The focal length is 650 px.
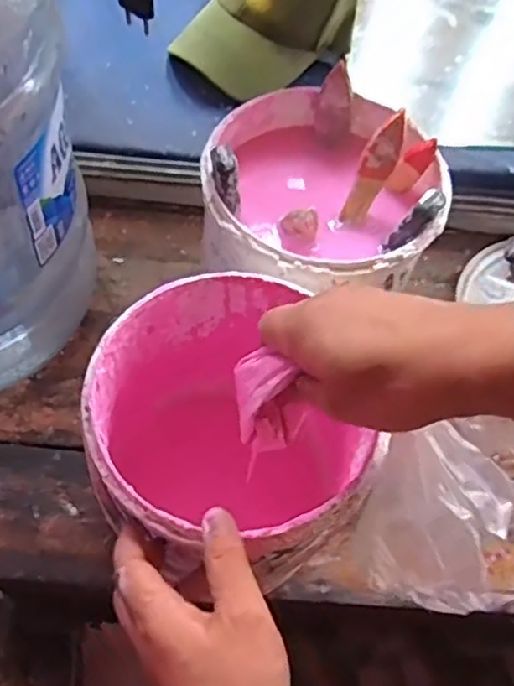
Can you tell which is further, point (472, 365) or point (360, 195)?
point (360, 195)

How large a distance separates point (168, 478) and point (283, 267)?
19.5 centimetres

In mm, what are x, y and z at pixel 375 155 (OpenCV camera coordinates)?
(81, -128, 495)

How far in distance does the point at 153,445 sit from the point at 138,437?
0.01m

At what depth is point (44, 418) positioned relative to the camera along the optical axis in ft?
1.82

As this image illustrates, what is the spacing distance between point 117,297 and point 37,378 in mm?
114

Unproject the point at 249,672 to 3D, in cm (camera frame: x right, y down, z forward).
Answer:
(-0.3, 14.0, 26.1)

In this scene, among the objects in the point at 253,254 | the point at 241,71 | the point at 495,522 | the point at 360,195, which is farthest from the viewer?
the point at 241,71

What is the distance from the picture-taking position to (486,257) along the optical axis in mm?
666

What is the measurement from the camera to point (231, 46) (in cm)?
73.6

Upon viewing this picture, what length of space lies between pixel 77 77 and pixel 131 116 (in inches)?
3.45

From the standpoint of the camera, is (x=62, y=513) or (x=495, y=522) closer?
(x=495, y=522)

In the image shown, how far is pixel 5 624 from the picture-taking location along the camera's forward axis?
103.5 cm

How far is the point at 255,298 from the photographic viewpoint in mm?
445

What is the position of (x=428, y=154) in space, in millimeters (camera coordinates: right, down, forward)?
(125, -136, 529)

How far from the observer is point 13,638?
102.6 cm

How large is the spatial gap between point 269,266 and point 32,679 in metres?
0.92

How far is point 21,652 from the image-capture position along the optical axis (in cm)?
102.2

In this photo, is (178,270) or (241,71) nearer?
(178,270)

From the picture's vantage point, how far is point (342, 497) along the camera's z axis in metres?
0.36

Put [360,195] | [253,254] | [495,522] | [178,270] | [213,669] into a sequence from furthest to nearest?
[178,270] → [360,195] → [253,254] → [495,522] → [213,669]

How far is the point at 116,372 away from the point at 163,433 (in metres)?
0.11

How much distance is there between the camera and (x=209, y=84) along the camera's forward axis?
74.4 centimetres
